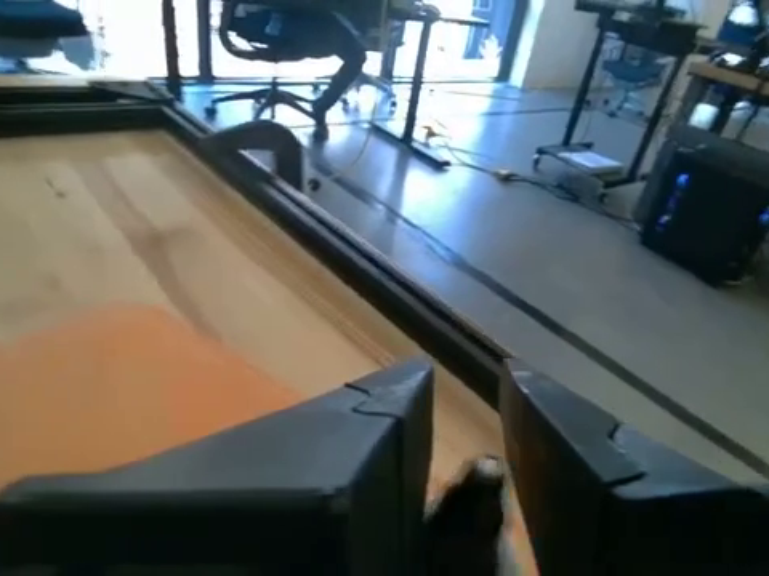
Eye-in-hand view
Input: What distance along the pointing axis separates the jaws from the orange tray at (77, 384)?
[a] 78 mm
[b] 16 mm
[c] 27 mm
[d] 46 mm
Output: [a]
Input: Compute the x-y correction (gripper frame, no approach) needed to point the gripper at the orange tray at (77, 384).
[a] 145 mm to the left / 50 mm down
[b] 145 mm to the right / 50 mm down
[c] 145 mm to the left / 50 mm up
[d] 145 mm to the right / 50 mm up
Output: [a]
